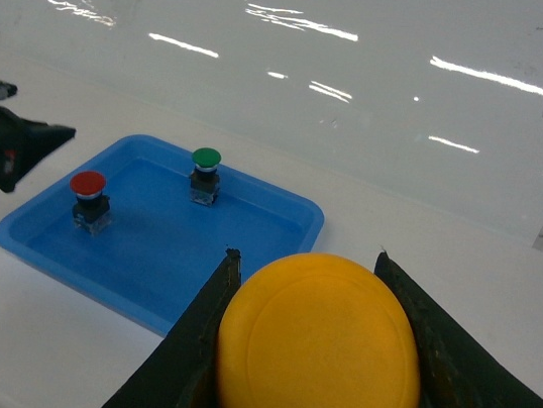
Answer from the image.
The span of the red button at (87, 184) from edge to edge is 0.038 metres.
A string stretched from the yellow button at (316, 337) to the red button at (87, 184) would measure 0.442 metres.
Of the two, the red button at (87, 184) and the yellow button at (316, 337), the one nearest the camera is the yellow button.
